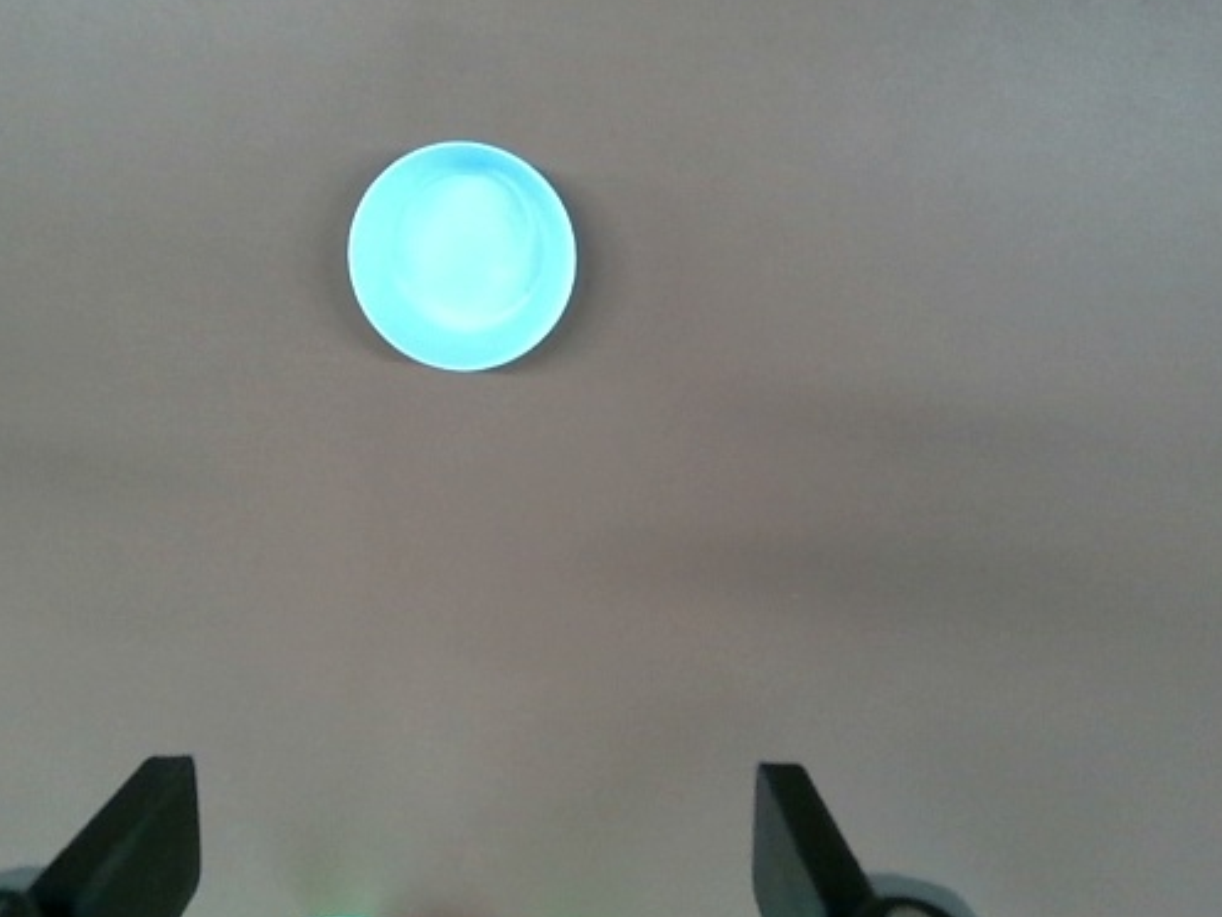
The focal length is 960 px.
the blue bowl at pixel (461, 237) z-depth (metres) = 0.538
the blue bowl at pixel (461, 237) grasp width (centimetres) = 12.0
